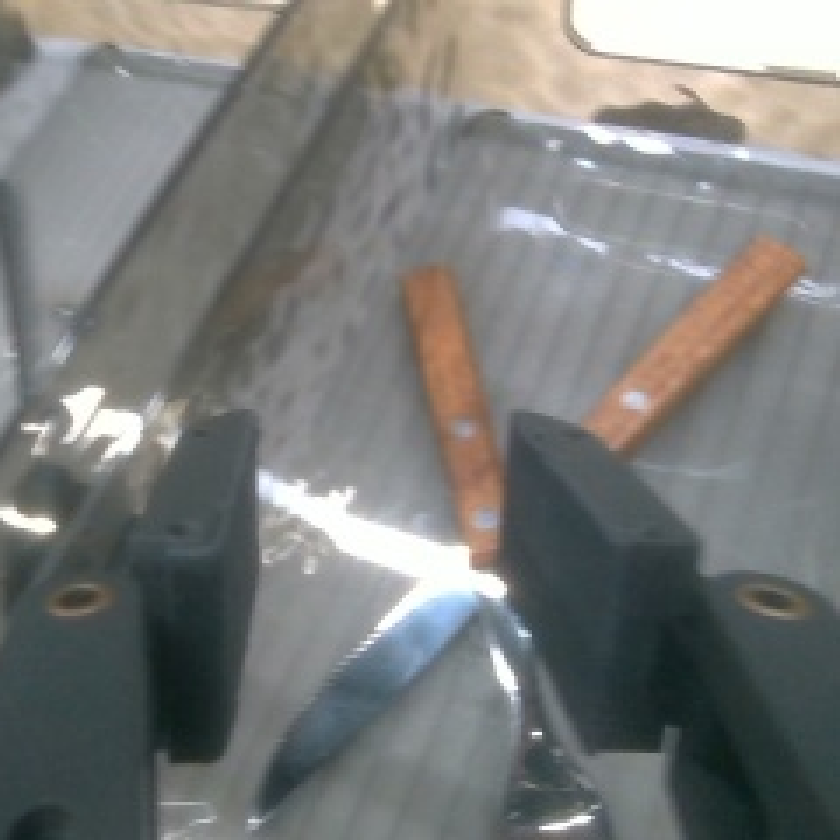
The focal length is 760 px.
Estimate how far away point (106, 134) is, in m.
0.315
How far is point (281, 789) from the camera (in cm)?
18.9
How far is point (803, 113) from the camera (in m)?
0.222
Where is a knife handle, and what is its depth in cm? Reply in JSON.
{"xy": [729, 306], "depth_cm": 21.0}
